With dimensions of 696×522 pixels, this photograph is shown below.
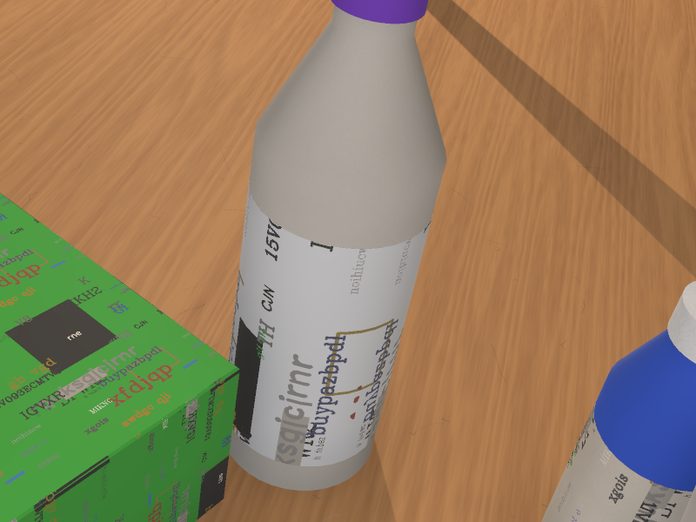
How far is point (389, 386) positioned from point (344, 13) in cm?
20.3

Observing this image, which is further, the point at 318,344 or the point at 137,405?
the point at 318,344

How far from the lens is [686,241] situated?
578mm

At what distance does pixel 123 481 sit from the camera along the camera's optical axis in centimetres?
31.0

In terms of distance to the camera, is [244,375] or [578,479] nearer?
[578,479]

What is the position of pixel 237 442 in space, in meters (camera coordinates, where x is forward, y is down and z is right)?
(0.388, 0.073, -0.044)

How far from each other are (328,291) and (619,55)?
0.535 meters

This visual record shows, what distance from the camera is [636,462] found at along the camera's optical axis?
311mm

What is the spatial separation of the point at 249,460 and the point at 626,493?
0.484 ft

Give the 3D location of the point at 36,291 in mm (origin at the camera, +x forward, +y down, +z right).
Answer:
(348, 11, -112)

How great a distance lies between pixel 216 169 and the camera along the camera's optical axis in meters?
0.559

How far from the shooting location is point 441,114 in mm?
653

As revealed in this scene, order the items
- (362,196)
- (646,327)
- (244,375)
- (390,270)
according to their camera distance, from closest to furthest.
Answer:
(362,196) < (390,270) < (244,375) < (646,327)

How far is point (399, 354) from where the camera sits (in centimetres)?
46.1

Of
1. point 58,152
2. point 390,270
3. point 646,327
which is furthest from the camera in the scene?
point 58,152

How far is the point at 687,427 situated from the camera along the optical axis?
0.300 m

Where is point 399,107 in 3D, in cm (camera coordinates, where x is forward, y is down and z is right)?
(29.8, -4.7, 1.6)

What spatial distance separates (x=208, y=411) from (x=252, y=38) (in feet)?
1.386

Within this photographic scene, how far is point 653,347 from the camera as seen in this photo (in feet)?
1.022

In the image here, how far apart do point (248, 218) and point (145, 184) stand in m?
0.218

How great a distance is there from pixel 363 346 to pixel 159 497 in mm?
88

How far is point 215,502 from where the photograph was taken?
374 millimetres

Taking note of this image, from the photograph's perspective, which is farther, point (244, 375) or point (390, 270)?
point (244, 375)
